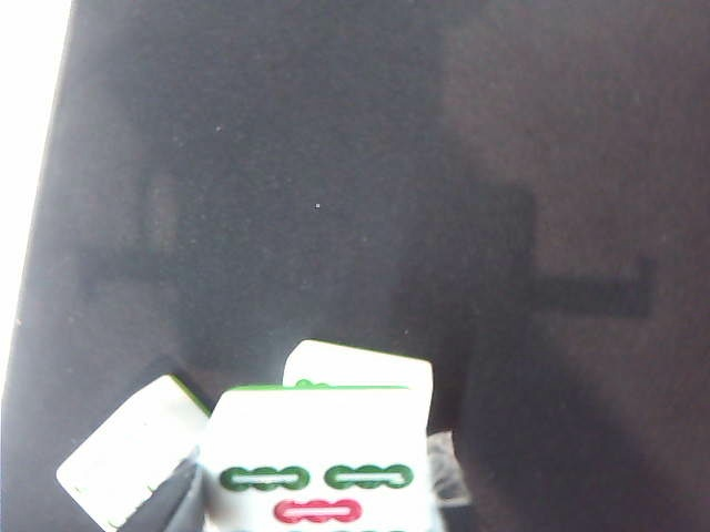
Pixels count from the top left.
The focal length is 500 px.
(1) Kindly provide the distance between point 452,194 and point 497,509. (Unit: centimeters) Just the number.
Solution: 10.8
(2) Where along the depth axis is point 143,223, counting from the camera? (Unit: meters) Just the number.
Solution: 0.178
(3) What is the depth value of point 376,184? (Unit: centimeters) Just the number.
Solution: 16.5
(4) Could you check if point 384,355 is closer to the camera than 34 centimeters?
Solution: yes
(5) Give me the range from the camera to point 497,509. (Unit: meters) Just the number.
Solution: 0.173
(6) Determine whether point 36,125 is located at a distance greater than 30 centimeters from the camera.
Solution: no
